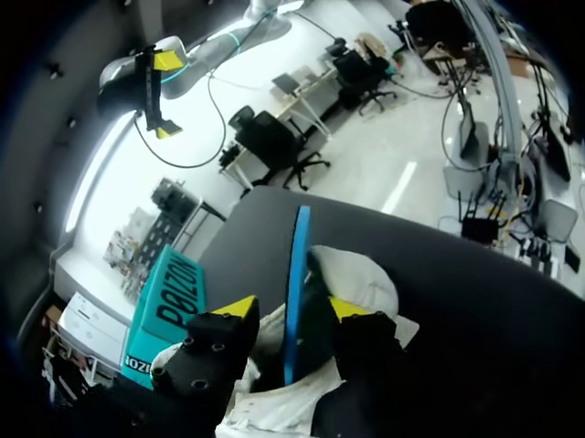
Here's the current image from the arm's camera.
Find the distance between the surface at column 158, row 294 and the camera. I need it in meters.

0.34 m

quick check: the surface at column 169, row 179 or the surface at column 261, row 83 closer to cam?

The surface at column 169, row 179

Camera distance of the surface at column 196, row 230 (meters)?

2.80 m

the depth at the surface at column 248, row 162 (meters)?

2.85 m

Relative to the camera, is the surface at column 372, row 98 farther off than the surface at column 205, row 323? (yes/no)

Yes

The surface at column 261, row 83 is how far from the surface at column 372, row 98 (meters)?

1.81 m

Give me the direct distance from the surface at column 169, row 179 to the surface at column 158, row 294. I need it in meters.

2.44 m

